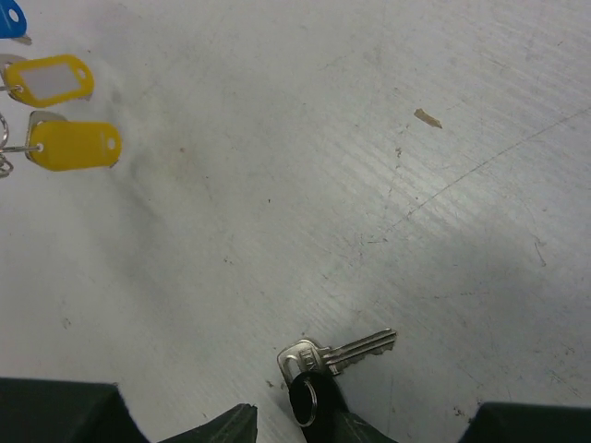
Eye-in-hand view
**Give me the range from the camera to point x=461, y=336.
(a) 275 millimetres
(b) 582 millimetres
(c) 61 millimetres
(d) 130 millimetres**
(d) 130 millimetres

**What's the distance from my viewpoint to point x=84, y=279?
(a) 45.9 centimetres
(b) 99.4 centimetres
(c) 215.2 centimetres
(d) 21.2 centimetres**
(d) 21.2 centimetres

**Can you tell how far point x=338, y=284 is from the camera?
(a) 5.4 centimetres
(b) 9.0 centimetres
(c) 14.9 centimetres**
(c) 14.9 centimetres

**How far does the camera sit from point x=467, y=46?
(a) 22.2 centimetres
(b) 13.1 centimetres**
(b) 13.1 centimetres

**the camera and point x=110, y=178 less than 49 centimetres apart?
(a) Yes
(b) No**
(a) Yes

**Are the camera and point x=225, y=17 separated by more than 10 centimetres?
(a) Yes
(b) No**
(a) Yes

